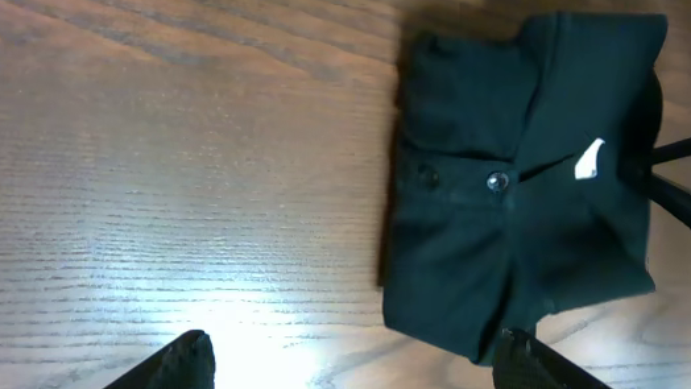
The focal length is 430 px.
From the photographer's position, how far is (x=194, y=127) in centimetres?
25.9

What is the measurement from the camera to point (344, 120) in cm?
28.8

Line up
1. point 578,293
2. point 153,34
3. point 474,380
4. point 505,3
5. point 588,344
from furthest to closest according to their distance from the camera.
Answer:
point 588,344 > point 474,380 > point 505,3 > point 578,293 > point 153,34

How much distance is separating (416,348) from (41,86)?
30.5cm

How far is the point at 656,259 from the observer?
0.418 metres

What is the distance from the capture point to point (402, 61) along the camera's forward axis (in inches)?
11.53

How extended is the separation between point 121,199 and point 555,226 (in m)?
0.275

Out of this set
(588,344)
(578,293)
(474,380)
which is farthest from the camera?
(588,344)

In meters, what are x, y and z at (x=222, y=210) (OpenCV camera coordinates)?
(-0.078, 0.010, 0.273)

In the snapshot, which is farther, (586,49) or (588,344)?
(588,344)

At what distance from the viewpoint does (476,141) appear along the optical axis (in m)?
0.265

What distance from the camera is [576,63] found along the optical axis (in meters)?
0.248

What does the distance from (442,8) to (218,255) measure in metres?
0.225

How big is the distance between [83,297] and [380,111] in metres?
0.219

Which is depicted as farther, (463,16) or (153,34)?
(463,16)

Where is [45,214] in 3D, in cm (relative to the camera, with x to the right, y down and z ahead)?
(-16.9, 1.1, 24.2)

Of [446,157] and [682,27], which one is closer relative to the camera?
[446,157]

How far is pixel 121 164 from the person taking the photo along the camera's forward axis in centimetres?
25.0

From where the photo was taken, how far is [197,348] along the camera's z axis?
8.8 centimetres

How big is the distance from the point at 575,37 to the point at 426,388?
0.282 meters

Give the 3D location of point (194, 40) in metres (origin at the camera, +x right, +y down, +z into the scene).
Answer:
(-0.087, -0.089, 0.250)

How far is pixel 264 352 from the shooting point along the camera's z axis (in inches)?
11.81

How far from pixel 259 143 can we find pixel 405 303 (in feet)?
0.462
